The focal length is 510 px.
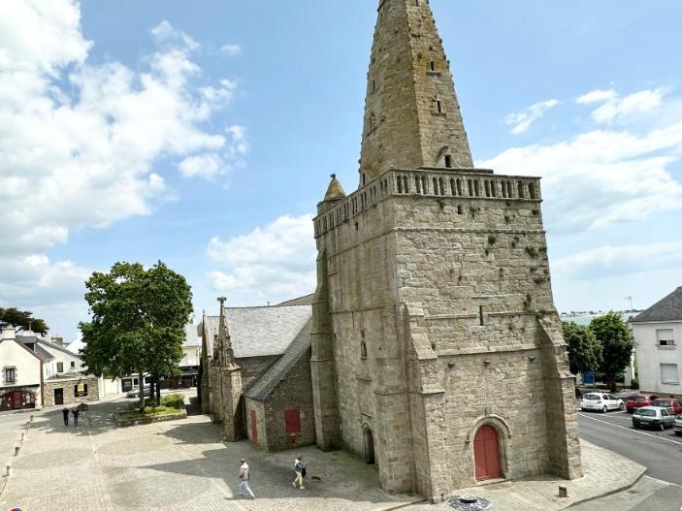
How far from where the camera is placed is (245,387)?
95.1 feet

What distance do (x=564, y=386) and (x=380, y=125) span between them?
1257cm

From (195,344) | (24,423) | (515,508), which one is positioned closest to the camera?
(515,508)

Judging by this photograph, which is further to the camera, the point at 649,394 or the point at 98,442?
the point at 649,394

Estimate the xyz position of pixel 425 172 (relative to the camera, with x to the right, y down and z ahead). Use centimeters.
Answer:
(301, -302, 2007)

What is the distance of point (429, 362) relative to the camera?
18208 millimetres

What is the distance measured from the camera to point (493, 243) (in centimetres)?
2105

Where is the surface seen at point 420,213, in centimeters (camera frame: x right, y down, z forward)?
(283, -146, 1981)

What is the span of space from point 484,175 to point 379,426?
417 inches

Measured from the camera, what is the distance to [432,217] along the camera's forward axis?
20.0m

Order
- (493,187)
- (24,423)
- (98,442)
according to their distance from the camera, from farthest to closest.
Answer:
(24,423) → (98,442) → (493,187)

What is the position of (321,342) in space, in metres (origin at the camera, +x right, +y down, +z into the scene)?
(-1.06, 4.40, 24.98)

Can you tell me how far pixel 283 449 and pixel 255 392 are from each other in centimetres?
348

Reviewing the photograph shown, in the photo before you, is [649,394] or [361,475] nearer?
[361,475]

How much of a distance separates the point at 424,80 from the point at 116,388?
5549 cm

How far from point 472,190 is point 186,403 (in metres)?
31.5

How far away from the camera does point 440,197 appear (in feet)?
66.5

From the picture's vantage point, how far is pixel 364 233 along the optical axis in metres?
21.6

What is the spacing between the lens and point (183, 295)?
37.8m

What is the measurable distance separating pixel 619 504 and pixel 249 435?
1743 centimetres

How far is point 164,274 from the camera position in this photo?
37301 millimetres

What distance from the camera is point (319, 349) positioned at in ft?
81.6
